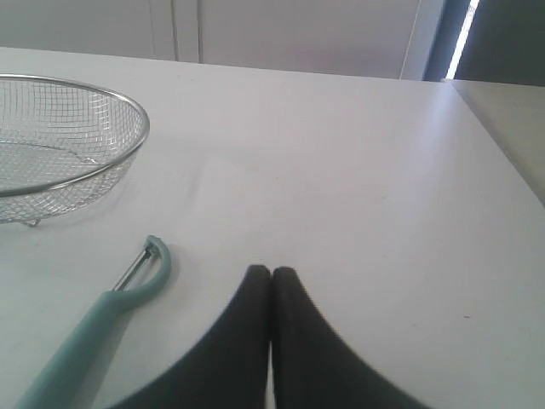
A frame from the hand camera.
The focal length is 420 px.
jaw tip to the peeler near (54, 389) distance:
18 centimeters
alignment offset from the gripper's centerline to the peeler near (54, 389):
left 12 centimeters, down 12 centimeters
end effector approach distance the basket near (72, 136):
36 centimeters
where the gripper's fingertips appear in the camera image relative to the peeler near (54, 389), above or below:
above
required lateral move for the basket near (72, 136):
left
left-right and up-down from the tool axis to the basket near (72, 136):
left 22 centimeters, down 4 centimeters
